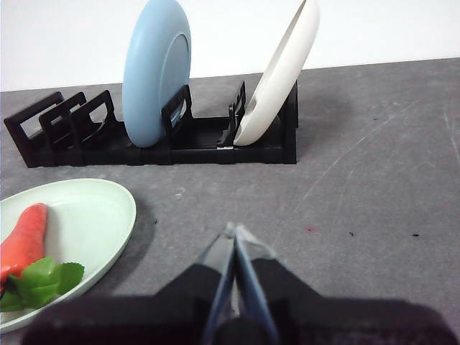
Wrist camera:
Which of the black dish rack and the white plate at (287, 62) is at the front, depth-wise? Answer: The white plate
